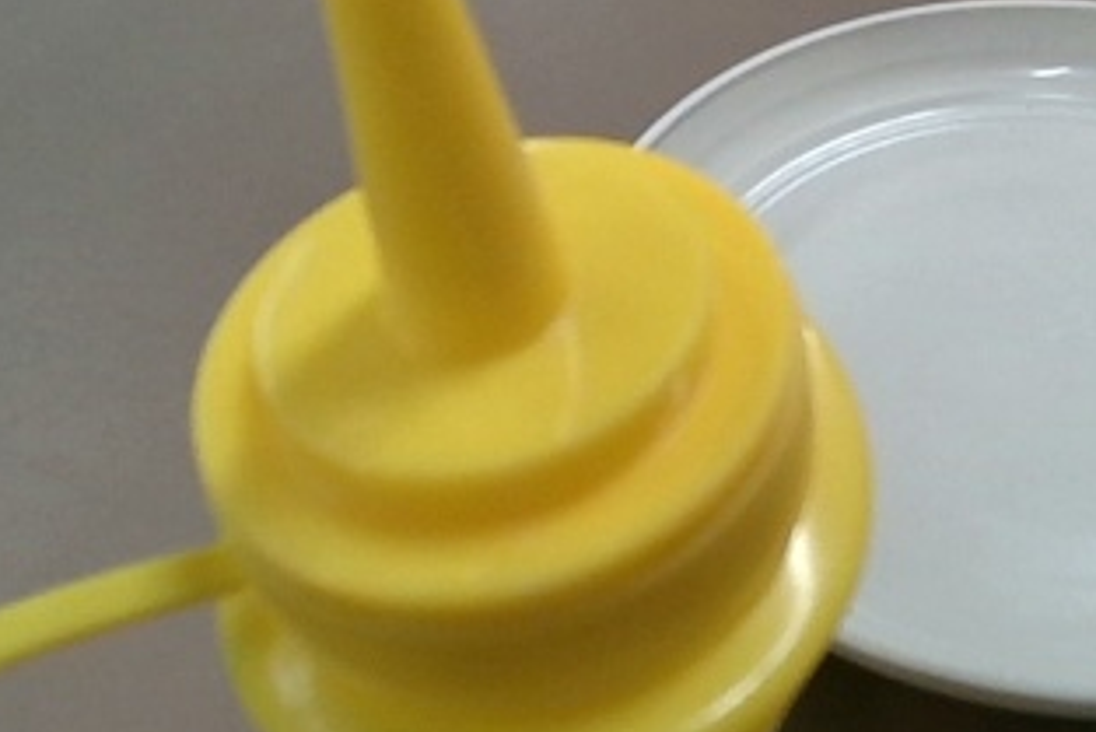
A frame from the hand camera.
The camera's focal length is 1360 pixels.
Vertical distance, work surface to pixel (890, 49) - 0.022 meters
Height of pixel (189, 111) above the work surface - 0.000 meters
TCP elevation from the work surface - 0.060 meters
